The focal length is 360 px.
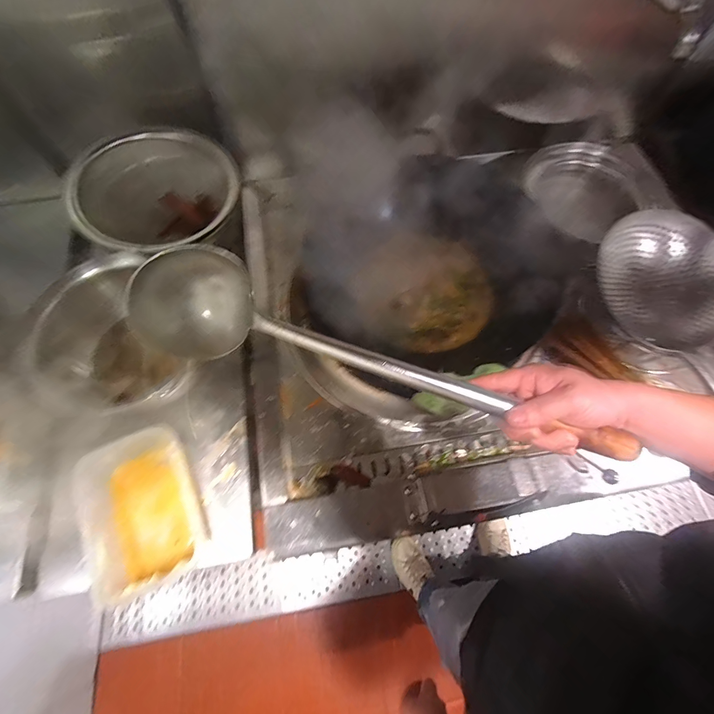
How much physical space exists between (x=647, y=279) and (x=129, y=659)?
180.8 cm

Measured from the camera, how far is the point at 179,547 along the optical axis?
545 mm

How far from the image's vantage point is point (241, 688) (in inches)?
44.02

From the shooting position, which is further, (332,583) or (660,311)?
(332,583)

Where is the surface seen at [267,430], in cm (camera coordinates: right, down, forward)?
(-15.8, 13.0, 63.1)

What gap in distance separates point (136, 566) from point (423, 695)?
45.0 cm

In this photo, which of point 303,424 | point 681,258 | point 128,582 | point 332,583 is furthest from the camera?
point 332,583

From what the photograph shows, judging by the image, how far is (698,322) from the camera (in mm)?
724

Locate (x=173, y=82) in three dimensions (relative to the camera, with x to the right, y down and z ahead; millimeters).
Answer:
(-353, -528, 689)

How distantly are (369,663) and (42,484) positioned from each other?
3.531ft

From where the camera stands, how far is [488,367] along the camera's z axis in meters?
0.51

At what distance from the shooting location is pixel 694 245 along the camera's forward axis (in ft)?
2.36

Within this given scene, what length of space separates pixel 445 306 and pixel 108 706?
1537mm

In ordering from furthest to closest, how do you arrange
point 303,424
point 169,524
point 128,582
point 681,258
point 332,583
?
point 332,583 > point 681,258 > point 303,424 > point 169,524 > point 128,582

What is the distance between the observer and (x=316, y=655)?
114.2 centimetres

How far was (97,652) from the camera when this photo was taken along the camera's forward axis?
3.711 feet

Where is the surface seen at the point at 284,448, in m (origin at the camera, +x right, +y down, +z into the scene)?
(-0.130, 0.163, 0.637)

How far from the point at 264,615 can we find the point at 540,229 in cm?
134.9

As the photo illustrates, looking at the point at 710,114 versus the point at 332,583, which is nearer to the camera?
the point at 710,114

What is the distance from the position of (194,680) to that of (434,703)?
1032 millimetres

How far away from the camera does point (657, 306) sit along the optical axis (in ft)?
2.44

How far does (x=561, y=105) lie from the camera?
103.9cm

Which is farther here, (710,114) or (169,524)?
(710,114)
